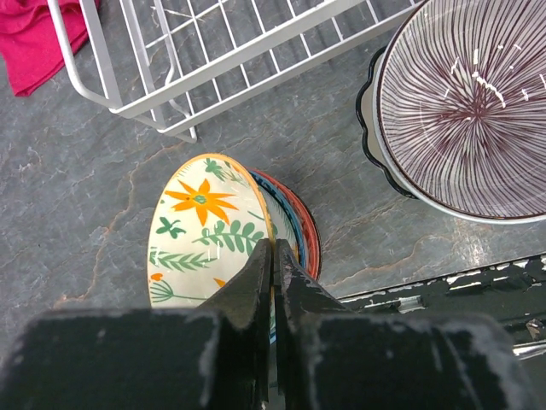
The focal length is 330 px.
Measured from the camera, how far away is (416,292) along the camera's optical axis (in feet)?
0.88

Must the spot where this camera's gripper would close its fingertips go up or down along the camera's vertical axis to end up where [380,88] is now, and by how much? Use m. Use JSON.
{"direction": "up", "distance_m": 0.074}

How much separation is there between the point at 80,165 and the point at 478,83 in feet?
1.25

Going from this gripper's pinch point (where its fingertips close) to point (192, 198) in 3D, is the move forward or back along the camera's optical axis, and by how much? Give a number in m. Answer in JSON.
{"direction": "forward", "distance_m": 0.044}

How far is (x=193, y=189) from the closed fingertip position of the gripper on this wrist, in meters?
0.07

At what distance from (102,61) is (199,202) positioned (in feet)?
0.43

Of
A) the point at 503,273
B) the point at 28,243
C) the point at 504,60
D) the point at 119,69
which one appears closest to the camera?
the point at 504,60

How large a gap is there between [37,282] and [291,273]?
40.4 cm

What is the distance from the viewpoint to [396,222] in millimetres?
273

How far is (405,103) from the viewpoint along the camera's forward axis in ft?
0.61

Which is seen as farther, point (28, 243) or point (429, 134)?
point (28, 243)

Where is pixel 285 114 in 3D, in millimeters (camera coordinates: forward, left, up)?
(302, -6, 82)

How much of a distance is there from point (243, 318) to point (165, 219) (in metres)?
0.14

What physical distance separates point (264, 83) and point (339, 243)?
143mm

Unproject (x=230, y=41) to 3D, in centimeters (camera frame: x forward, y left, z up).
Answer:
(32.0, 4.6, 15.7)

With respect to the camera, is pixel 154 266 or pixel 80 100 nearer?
pixel 154 266

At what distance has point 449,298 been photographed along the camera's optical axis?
0.26m

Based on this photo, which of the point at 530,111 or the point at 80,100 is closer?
the point at 530,111

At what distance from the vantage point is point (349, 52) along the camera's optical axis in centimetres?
28.7

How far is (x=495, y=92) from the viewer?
183mm

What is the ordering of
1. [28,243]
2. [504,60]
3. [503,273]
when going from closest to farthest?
[504,60], [503,273], [28,243]

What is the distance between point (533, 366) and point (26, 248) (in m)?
0.51

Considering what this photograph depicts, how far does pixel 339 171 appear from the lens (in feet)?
0.94

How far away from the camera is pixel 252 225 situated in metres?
0.19

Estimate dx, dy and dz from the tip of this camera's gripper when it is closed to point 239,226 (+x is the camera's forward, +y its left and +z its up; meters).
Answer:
(0.040, 0.020, 0.007)

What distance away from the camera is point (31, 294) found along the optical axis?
1.260 ft

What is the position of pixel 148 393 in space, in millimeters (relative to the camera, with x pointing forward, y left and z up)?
(29, 11, -17)
